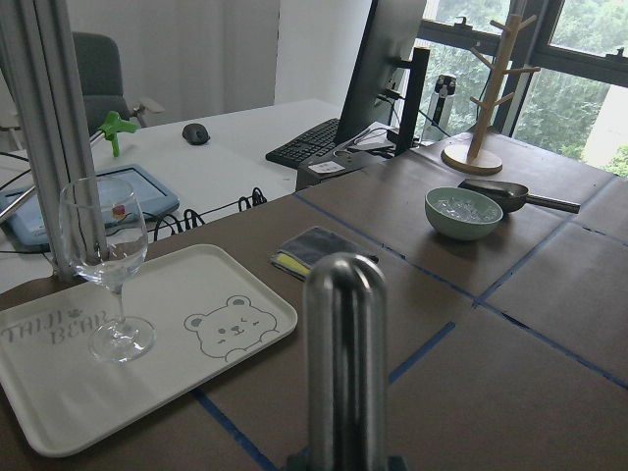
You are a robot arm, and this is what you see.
**Question:** Checking: how far is the spot at pixel 91,314 from my camera right now? In metres, please.
**Answer:** It's 0.498 m away.

**Question:** The spot at pixel 317,225 or the spot at pixel 114,166: which one is nearer the camera?
**Answer:** The spot at pixel 317,225, I think.

**Question:** Please tell me whether the spot at pixel 89,440 or the spot at pixel 171,267 is farther from the camera.
**Answer:** That would be the spot at pixel 171,267.

**Question:** camera to the spot at pixel 347,122 distance pls
In metres, please.
**Answer:** It's about 1.022 m away.

